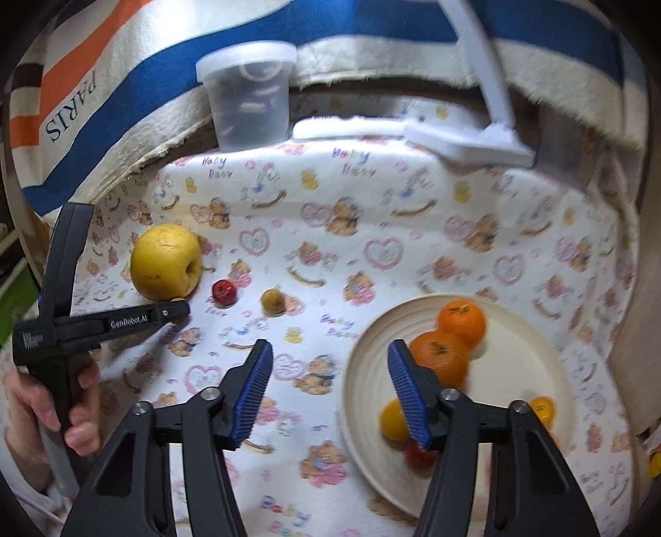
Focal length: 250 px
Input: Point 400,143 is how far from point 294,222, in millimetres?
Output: 125 millimetres
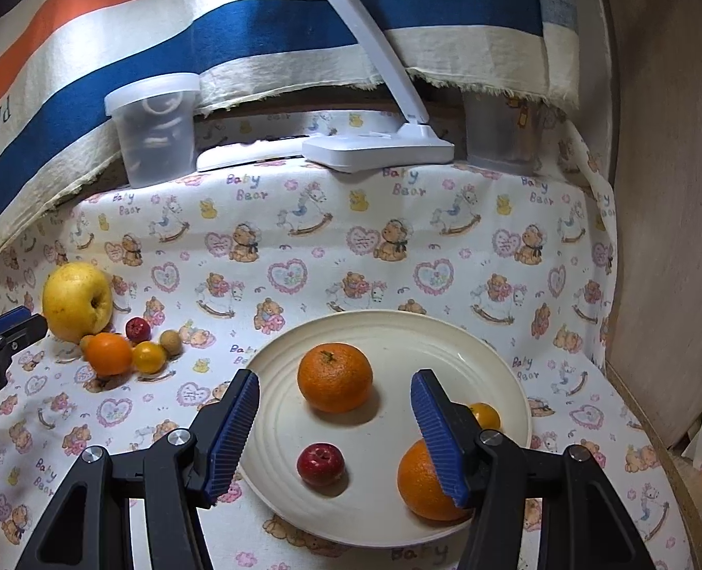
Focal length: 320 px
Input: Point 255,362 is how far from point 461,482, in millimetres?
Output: 182 millimetres
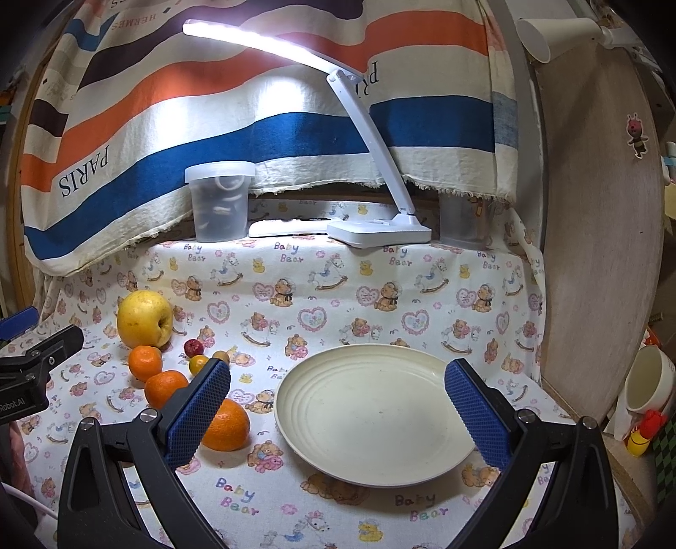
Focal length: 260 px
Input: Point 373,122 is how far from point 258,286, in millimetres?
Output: 253 millimetres
